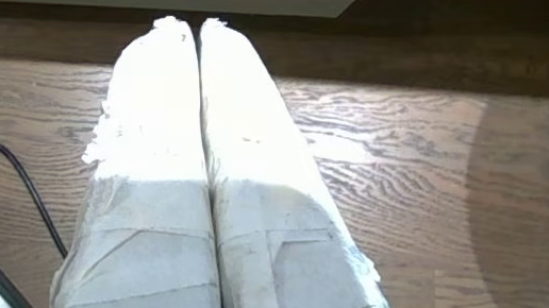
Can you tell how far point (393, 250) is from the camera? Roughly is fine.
93 centimeters.
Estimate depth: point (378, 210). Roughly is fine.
93 centimeters.
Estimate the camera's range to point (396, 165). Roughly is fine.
94 centimeters.
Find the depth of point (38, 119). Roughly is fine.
86 centimeters.
